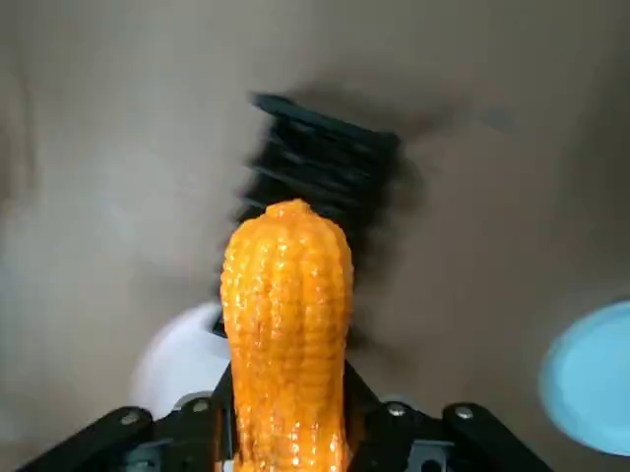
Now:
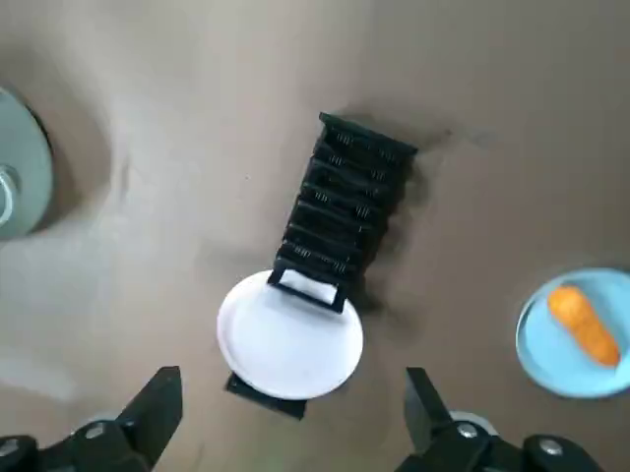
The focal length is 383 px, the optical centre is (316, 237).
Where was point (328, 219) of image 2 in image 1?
hidden
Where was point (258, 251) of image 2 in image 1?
[206, 272]
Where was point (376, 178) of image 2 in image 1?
[346, 181]
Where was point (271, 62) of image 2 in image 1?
[198, 21]
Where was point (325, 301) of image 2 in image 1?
hidden
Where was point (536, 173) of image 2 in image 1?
[580, 167]
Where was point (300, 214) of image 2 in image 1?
hidden
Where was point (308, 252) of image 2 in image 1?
hidden
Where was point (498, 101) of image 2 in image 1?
[524, 62]
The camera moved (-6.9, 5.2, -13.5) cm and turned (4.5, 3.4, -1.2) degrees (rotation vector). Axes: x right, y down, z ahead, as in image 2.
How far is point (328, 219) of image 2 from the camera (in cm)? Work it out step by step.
Same point in image 1: hidden, so can't triangulate
Depth ≈ 50.7 cm
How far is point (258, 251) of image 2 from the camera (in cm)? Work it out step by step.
Same point in image 1: (206, 272)
Lens distortion: small
Without the rotation = (206, 272) rotated by (-4.5, -3.4, 1.2) degrees = (179, 301)
Parallax in x = 179 − 258 = -79 px
Pixels from centre = 179 − 316 = -137 px
Depth = (focal length × move right − pixels from centre × move ahead) / parallax = (383 × (-6.9) − (-137) × (-13.5)) / (-79) = (-2642.7 − 1849.5) / (-79) = -4492.2 / (-79) = 56.9 cm
